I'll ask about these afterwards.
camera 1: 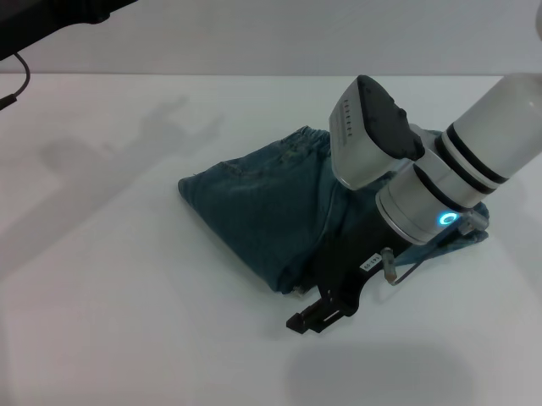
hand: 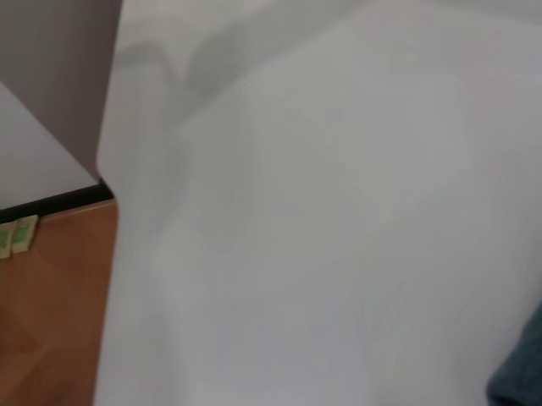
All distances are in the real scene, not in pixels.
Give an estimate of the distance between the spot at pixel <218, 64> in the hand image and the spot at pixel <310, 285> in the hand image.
Around 20.3 cm
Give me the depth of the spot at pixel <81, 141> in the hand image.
Around 134.6 cm
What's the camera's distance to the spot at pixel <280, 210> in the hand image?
Around 30.2 cm
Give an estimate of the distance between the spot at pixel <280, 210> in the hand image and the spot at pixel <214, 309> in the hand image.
Around 7.0 cm
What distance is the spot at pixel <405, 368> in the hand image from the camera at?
Around 23.2 cm
